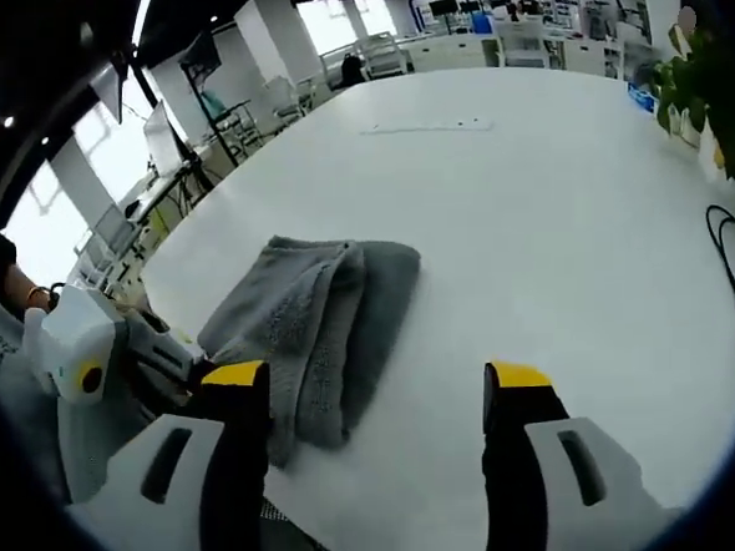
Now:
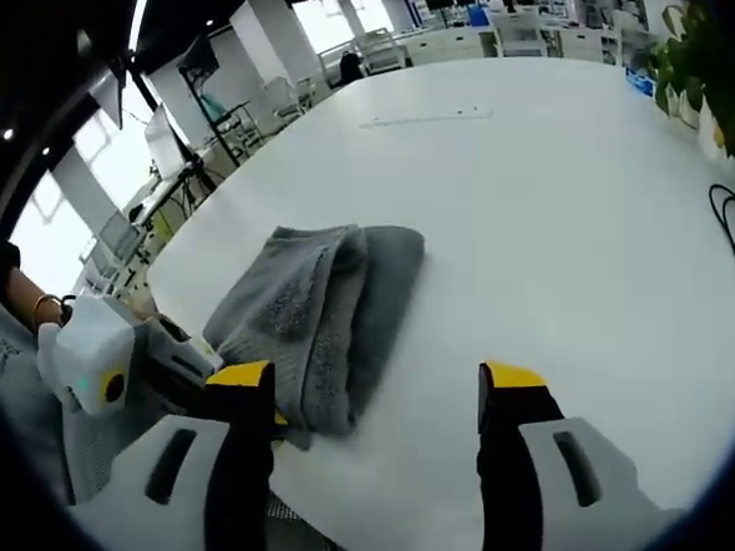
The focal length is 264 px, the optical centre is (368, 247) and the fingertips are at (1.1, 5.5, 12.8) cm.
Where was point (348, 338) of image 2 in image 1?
[344, 355]
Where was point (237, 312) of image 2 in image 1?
[233, 322]
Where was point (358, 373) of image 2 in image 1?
[352, 388]
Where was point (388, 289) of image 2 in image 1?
[384, 305]
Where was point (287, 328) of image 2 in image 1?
[284, 342]
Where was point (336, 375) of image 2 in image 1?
[332, 391]
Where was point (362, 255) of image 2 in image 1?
[360, 272]
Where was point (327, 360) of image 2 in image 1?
[323, 377]
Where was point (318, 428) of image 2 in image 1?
[312, 440]
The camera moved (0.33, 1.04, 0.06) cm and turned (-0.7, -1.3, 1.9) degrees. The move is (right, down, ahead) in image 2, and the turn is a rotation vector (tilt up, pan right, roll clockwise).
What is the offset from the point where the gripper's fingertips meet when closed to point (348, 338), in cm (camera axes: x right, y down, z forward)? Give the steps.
Match in image 1: (344, 355)
Lens distortion: too large to triangulate
Depth: about 16.4 cm
Right of the camera: about -1.3 cm
Down from the camera: about 5.9 cm
From the fingertips = (right, down, depth) - fingertips = (-1.3, 5.9, 16.4) - (1.1, 5.5, 12.8) = (-2.4, 0.4, 3.6) cm
Between the fingers? no
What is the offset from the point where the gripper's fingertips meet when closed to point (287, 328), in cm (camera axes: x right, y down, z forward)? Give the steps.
Match in image 1: (284, 342)
Lens distortion: too large to triangulate
Depth: about 16.5 cm
Right of the camera: about -5.5 cm
Down from the camera: about 5.4 cm
From the fingertips = (right, down, depth) - fingertips = (-5.5, 5.4, 16.5) - (1.1, 5.5, 12.8) = (-6.6, -0.1, 3.7) cm
Between the fingers? no
